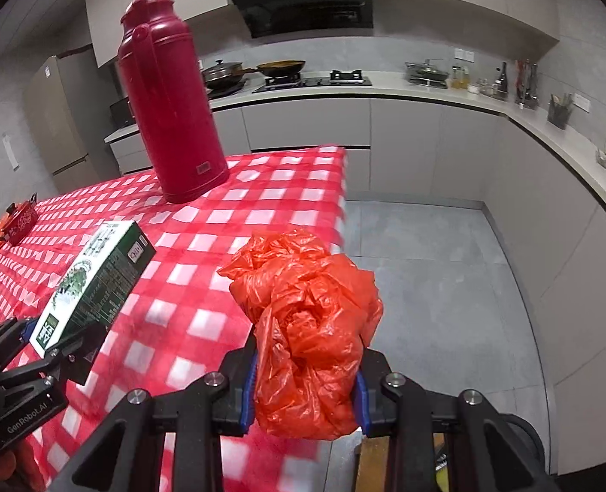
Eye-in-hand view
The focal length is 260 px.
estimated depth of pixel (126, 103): 1538 millimetres
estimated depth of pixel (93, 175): 1678 millimetres
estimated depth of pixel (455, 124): 1266 millimetres
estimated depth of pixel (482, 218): 1572 millimetres
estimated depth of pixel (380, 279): 1311 millimetres
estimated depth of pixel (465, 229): 1507 millimetres
